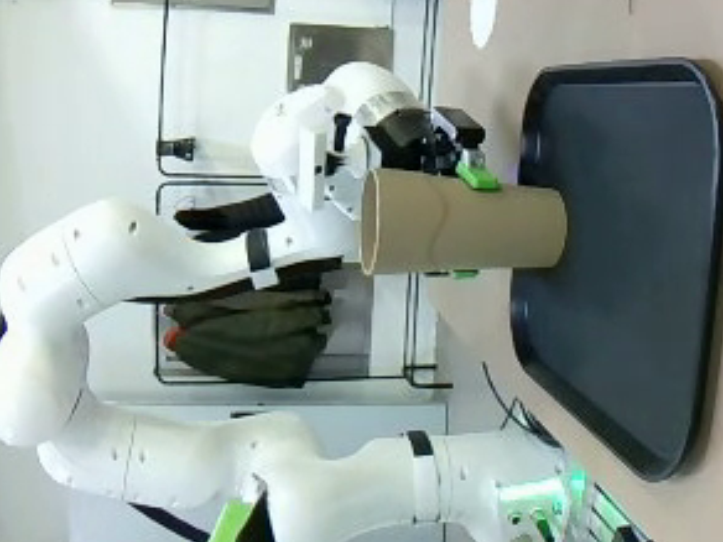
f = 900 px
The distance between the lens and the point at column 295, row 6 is 4.288 m.
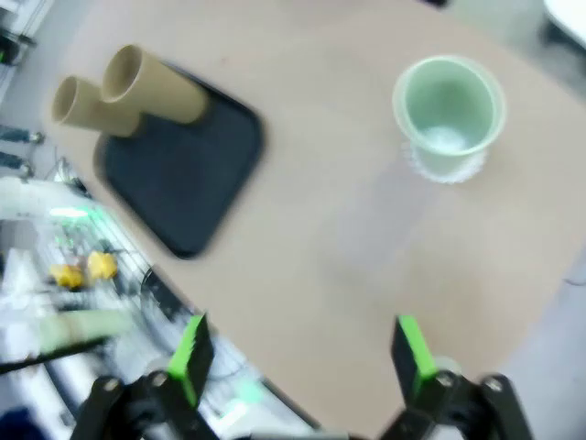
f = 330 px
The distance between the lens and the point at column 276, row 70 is 0.455 m.
